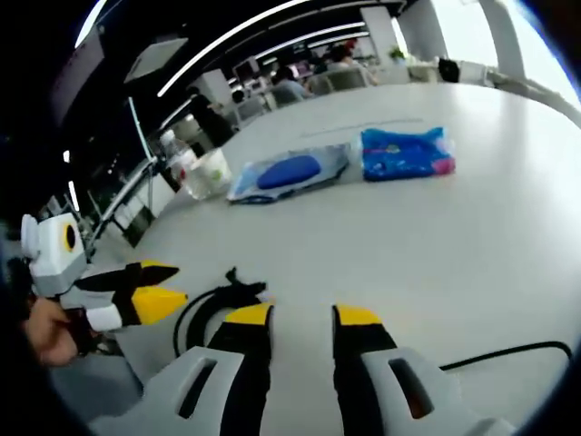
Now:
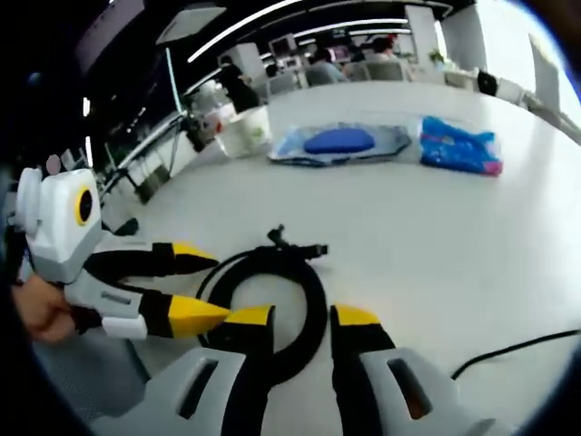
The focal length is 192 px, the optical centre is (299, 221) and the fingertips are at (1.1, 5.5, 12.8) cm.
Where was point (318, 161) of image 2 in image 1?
[267, 197]
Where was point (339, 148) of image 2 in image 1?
[288, 179]
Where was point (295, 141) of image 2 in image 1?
[250, 178]
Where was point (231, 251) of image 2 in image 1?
[201, 290]
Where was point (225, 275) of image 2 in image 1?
[198, 311]
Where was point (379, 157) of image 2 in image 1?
[321, 183]
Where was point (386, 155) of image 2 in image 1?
[328, 180]
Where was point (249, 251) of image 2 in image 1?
[212, 291]
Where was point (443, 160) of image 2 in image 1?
[386, 172]
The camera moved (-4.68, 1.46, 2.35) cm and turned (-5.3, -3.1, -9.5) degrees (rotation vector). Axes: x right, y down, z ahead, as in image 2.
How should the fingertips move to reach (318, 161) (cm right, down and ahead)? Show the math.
In image 1: (267, 197)
Lens distortion: small
With the camera's turn undone = (267, 197) rotated by (5.3, 3.1, 9.5) degrees = (283, 175)
Shift in x = 283 - 318 = -35 px
Pixels from centre = 283 - 299 = -16 px
Depth = (focal length × move right - pixels from centre × move ahead) / shift = (192 × (-4.68) - (-16) × 2.35) / (-35) = (-898.56 - (-37.6)) / (-35) = -860.96 / (-35) = 24.6 cm
Right of the camera ≈ 2.4 cm
Down from the camera ≈ -8.0 cm
From the fingertips = (right, down, depth) - fingertips = (2.4, -8.0, 24.6) - (1.1, 5.5, 12.8) = (1.3, -13.5, 11.8) cm
Between the fingers? no
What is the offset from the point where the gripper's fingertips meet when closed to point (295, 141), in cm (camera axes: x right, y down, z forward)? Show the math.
In image 1: (250, 178)
Lens distortion: small
With the camera's turn undone = (250, 178) rotated by (5.3, 3.1, 9.5) degrees = (269, 153)
Shift in x = 269 - 295 = -26 px
Pixels from centre = 269 - 299 = -30 px
Depth = (focal length × move right - pixels from centre × move ahead) / shift = (192 × (-4.68) - (-30) × 2.35) / (-26) = (-898.56 - (-70.5)) / (-26) = -828.06 / (-26) = 31.8 cm
Right of the camera ≈ -0.7 cm
Down from the camera ≈ -14.1 cm
From the fingertips = (right, down, depth) - fingertips = (-0.7, -14.1, 31.8) - (1.1, 5.5, 12.8) = (-1.8, -19.6, 19.0) cm
Between the fingers? no
